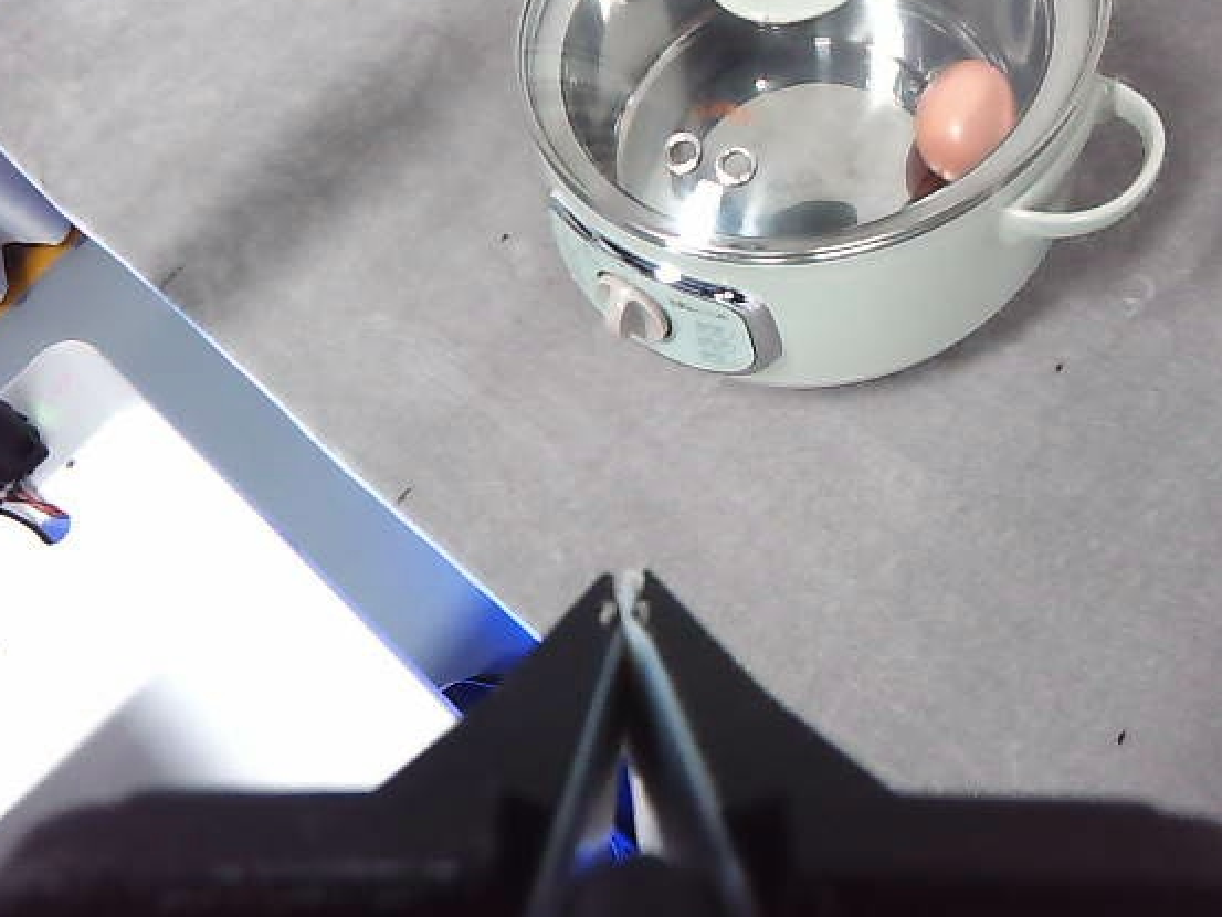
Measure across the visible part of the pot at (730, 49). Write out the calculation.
Actual size ≈ 24.4 cm
Edge pixels: (531, 132), (1163, 132)
Size in the image = 1163 - 531 = 632 px
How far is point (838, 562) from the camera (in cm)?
45.7
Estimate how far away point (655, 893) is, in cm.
7.3
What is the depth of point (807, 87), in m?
0.521
